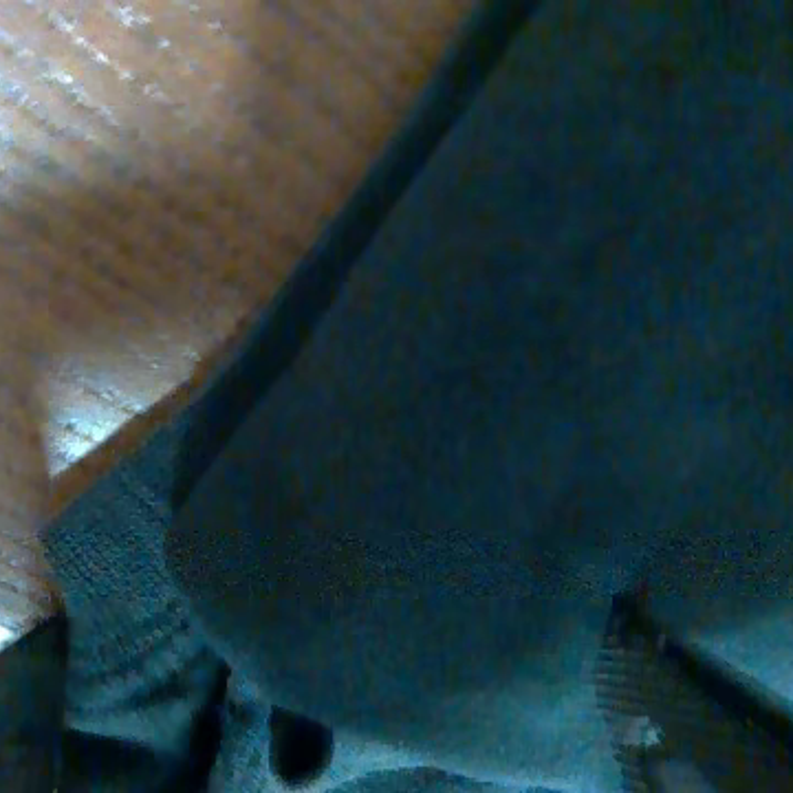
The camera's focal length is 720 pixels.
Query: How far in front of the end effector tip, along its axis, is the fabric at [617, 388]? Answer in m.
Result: 0.011 meters
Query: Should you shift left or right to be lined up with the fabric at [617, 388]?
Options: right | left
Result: right
